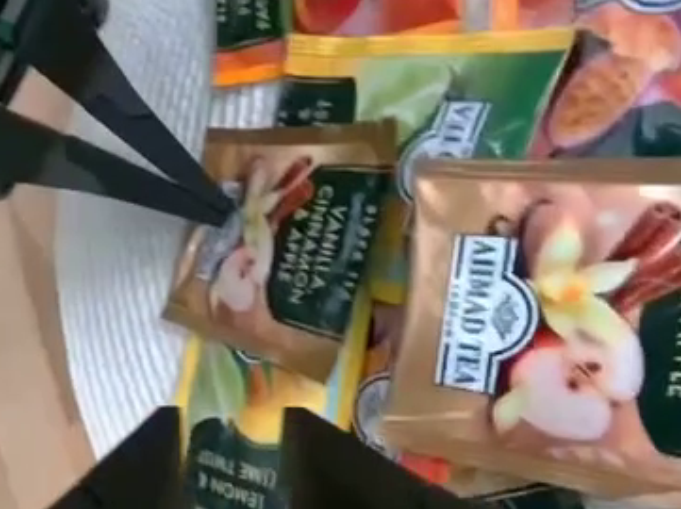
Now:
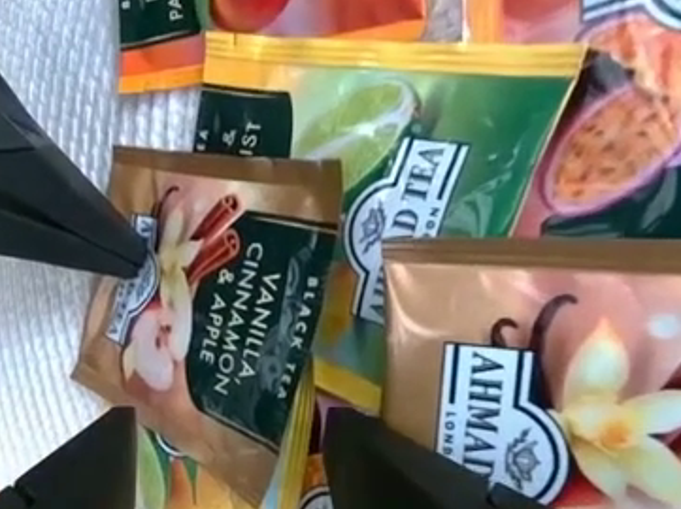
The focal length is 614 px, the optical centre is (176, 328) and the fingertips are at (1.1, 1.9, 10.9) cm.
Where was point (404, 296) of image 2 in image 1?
[427, 203]
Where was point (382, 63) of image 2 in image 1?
[426, 50]
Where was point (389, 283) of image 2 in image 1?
[417, 194]
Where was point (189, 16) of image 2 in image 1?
[274, 24]
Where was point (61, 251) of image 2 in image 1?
[165, 200]
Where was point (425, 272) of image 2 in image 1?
[444, 185]
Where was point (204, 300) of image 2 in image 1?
[283, 235]
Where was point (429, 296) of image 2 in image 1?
[445, 202]
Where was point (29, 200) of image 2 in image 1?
[146, 156]
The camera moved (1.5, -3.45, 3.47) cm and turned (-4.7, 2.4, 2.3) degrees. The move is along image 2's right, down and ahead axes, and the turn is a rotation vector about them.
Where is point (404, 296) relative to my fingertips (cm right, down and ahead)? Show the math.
Same point in image 1: (427, 203)
Lens distortion: small
Without the rotation = (427, 203) rotated by (4.7, -2.4, -2.3) degrees = (396, 142)
Disparity in y = 142 - 296 = -154 px
Pixels from centre = 142 - 328 = -186 px
Depth = (focal length * move down - pixels from centre * move ahead) / disparity = (614 * (-3.45) - (-186) * 3.47) / (-154) = (-2118.3 - (-645.42)) / (-154) = -1472.88 / (-154) = 9.6 cm
Right of the camera = (x - centre x) * depth / focal length = (404 - 176) * 9.6 / 614 = 3.6 cm
Down from the camera = (y - centre y) * depth / focal length = (296 - 328) * 9.6 / 614 = -0.5 cm
From the fingertips = (right, down, depth) - fingertips = (3.6, -0.5, 9.6) - (1.1, 1.9, 10.9) = (2.5, -2.4, -1.3) cm
Between the fingers? no
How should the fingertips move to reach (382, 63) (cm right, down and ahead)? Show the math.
Same point in image 1: (426, 50)
Lens distortion: small
Without the rotation = (426, 50) rotated by (4.7, -2.4, -2.3) degrees = (394, -18)
Disparity in y = -18 - 63 = -81 px
Pixels from centre = -18 - 328 = -346 px
Depth = (focal length * move down - pixels from centre * move ahead) / disparity = (614 * (-3.45) - (-346) * 3.47) / (-81) = (-2118.3 - (-1200.62)) / (-81) = -917.68 / (-81) = 11.3 cm
Right of the camera = (x - centre x) * depth / focal length = (382 - 176) * 11.3 / 614 = 3.8 cm
Down from the camera = (y - centre y) * depth / focal length = (63 - 328) * 11.3 / 614 = -4.9 cm
From the fingertips = (right, down, depth) - fingertips = (3.8, -4.9, 11.3) - (1.1, 1.9, 10.9) = (2.7, -6.8, 0.4) cm
Between the fingers? no
